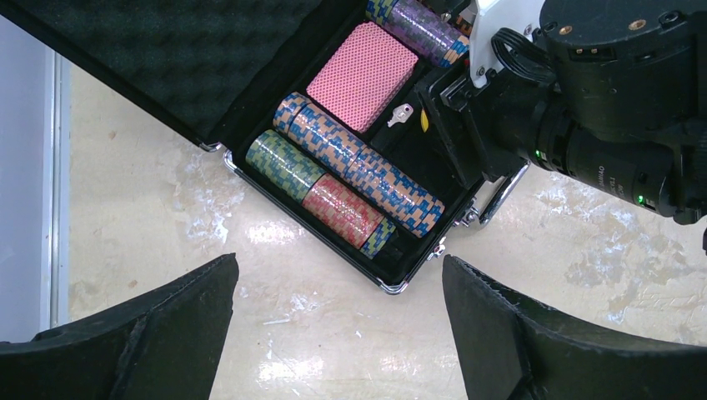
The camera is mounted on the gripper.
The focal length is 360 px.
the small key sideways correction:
5.4 cm to the right
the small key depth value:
36.4 cm
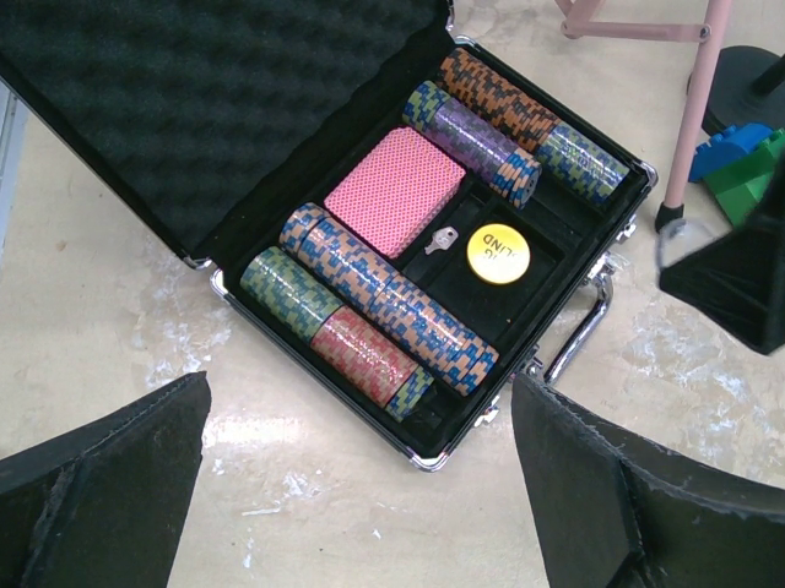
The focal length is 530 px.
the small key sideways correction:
5.2 cm to the right
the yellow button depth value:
41.7 cm
